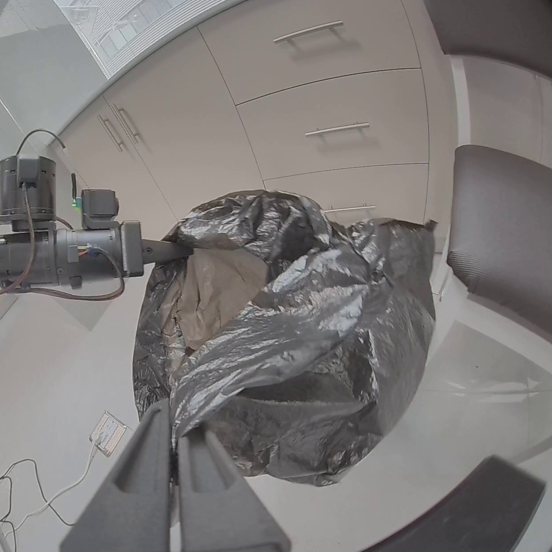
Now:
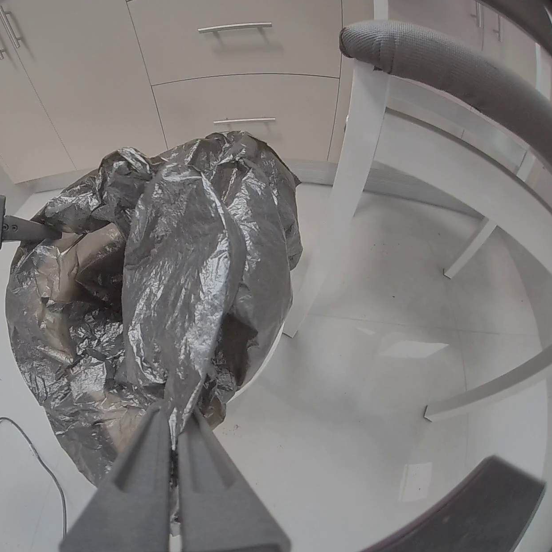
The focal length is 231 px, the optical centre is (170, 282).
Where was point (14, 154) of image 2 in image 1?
hidden
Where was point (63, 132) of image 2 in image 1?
[181, 214]
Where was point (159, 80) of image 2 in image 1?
[270, 176]
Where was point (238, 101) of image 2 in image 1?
[341, 192]
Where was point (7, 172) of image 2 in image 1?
hidden
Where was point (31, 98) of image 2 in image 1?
[150, 186]
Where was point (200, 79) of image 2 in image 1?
[307, 174]
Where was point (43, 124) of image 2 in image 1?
[162, 207]
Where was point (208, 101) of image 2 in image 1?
[314, 192]
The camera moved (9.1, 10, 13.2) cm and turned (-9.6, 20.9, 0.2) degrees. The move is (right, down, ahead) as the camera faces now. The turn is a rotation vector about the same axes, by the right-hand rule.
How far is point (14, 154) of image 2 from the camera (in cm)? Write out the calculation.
Same point in image 1: hidden, so can't triangulate
Estimated depth ≈ 75.6 cm
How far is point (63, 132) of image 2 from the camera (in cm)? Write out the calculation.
Same point in image 1: (181, 214)
Lens distortion: too large to triangulate
Estimated depth ≈ 64.5 cm
